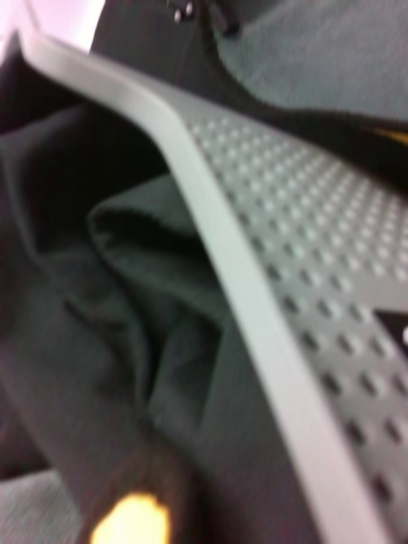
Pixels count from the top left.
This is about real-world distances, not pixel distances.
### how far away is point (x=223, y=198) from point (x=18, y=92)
Straight line: 108 millimetres.

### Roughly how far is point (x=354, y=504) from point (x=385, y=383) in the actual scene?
About 34 millimetres apart.

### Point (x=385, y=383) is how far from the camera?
Maybe 104 millimetres.

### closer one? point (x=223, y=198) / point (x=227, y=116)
Point (x=223, y=198) is in front.

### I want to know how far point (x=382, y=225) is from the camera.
It's 172 millimetres away.

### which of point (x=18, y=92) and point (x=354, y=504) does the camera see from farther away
Looks like point (x=18, y=92).

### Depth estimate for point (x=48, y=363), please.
Maybe 156 millimetres.

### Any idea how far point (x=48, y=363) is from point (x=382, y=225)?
That's roughly 115 millimetres.

